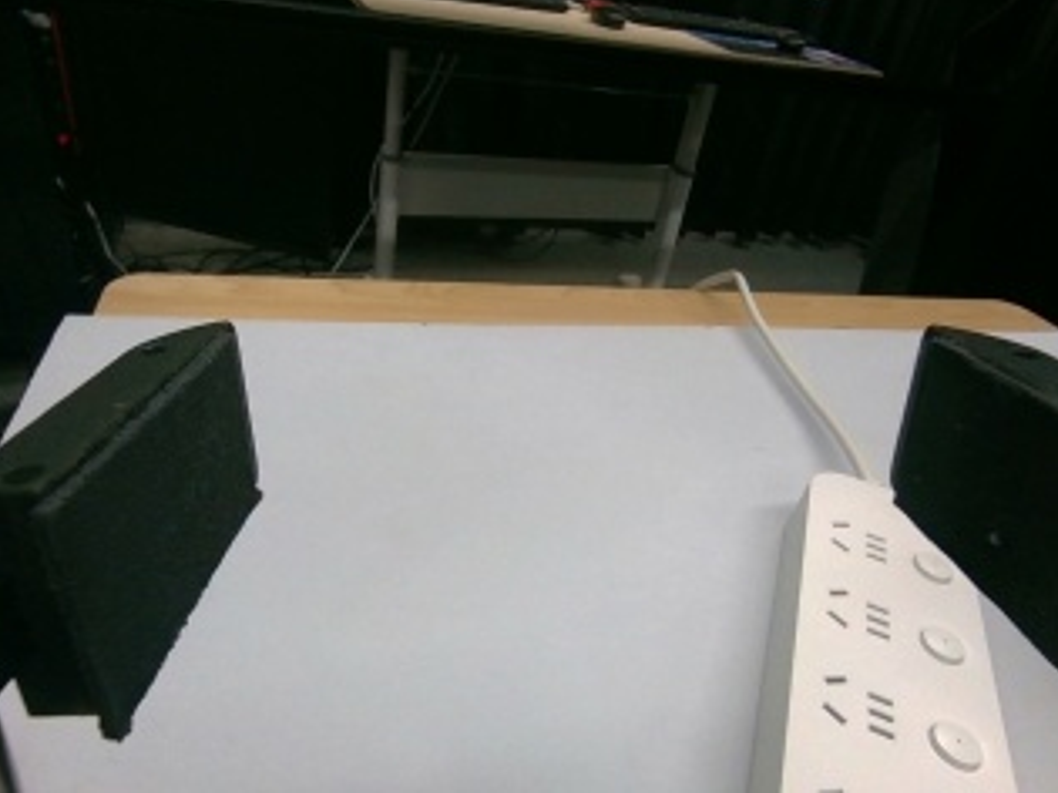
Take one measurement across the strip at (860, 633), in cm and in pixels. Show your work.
Real size ≈ 7.7 cm
Edge pixels: (770, 633), (982, 633)
Apparent size = 982 − 770 = 212 px
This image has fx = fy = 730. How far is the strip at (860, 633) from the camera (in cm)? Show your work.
Depth = focal length × real size ÷ apparent size = 730 × 7.7 ÷ 212 = 26.5 cm
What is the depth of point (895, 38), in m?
2.335
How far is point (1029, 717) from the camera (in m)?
0.275
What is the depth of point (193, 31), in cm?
169.8
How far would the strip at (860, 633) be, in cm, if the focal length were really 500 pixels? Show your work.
Depth = focal length × real size ÷ apparent size = 500 × 7.7 ÷ 212 = 18.2 cm
